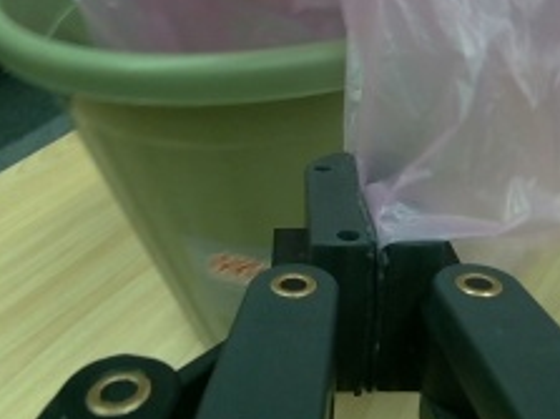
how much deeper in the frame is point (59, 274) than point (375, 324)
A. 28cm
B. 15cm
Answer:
A
